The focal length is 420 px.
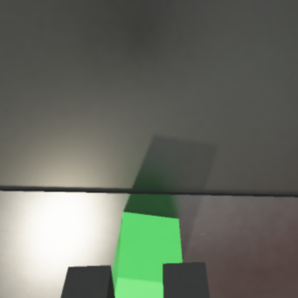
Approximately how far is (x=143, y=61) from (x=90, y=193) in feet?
0.27

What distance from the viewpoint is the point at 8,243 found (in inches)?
10.12

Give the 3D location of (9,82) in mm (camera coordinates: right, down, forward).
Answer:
(-67, -32, 203)

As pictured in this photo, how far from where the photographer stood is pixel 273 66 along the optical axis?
0.649ft

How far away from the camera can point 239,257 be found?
0.26 meters

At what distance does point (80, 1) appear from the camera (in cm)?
18.3

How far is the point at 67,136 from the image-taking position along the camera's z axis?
219 millimetres

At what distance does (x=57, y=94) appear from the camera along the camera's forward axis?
0.21m

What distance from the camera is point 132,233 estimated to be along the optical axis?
0.752 ft

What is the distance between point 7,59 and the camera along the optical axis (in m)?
0.20

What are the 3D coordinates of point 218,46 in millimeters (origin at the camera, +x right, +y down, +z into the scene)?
(33, -48, 193)

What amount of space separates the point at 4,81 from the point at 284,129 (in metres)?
0.14

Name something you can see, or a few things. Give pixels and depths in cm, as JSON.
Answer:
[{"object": "block", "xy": [142, 285], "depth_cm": 20.5}]

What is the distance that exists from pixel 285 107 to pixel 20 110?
0.13 meters
